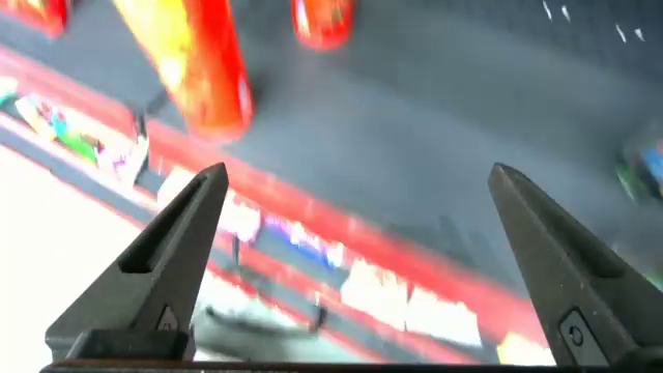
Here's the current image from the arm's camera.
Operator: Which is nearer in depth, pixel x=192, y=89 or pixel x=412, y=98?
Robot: pixel x=192, y=89
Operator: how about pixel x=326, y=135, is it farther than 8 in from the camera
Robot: yes
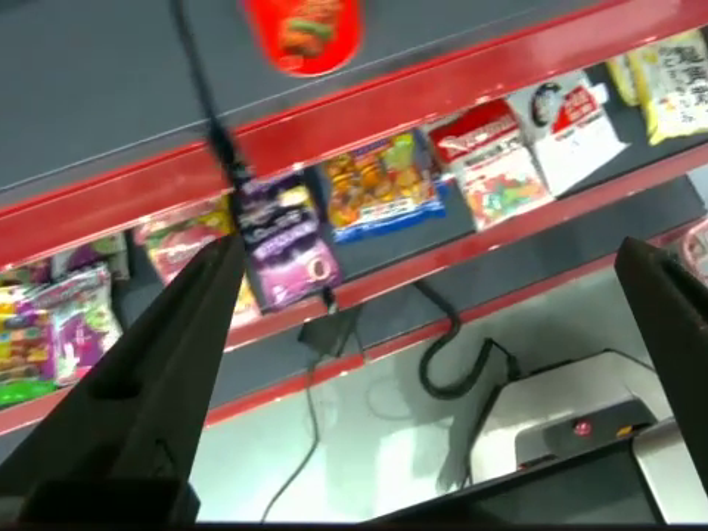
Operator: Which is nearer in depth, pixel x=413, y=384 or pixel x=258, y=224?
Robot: pixel x=258, y=224
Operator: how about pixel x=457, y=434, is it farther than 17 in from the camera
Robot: yes
